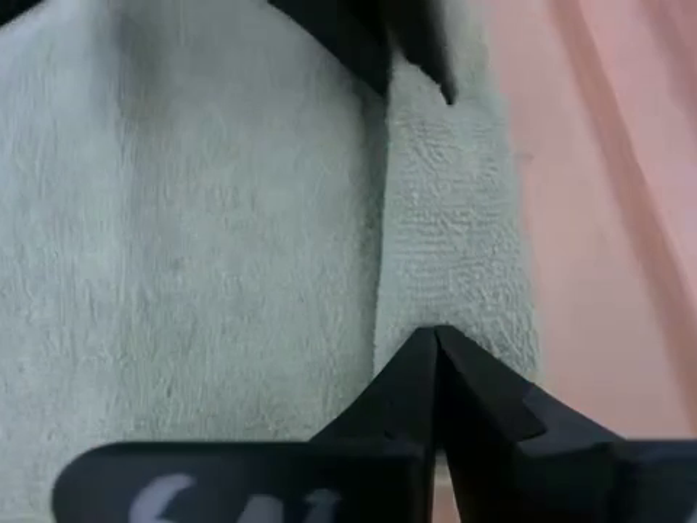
Is the point at (269, 244) at less than 6 cm from the camera? no
How far is the point at (385, 240) from me, looking through this camera, in cm? It's about 12.3 cm away.
Check if the point at (29, 22) is closer to camera than the point at (286, 433). no
If you measured straight from the point at (286, 433) to the point at (385, 240) with a ruler, what would you get, in cm? It comes to 5.5 cm.
Along the viewing direction, how far away is the point at (211, 406), in cm? Somewhere near 12.6 cm.
Guess how far the point at (410, 34) is from the lens. I need it in cm. Roughly 12.4 cm from the viewpoint.
